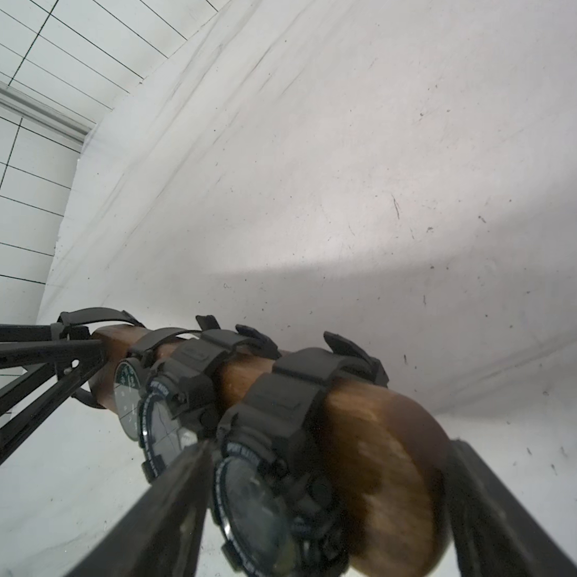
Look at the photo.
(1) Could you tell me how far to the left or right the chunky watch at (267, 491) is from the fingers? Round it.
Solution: Roughly 0.02 metres to the left.
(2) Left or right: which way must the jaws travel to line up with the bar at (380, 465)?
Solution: It's right for the bar at (380, 465).
